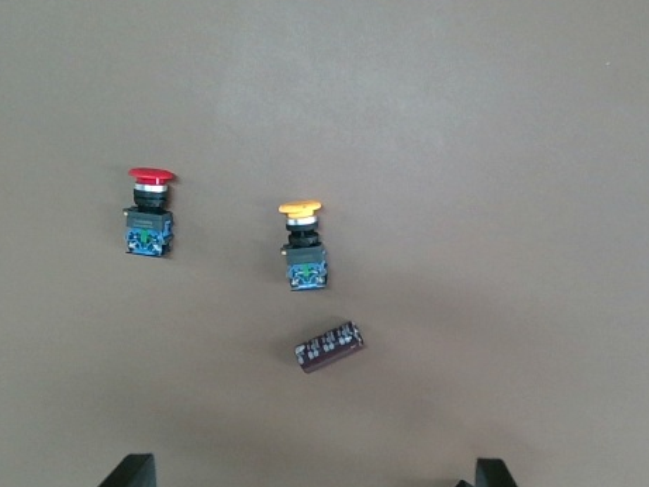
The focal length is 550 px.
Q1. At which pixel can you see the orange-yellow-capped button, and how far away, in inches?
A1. (303, 241), 20in

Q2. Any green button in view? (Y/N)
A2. N

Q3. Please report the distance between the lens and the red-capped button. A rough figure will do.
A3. about 20in

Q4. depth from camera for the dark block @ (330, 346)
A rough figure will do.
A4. about 20in

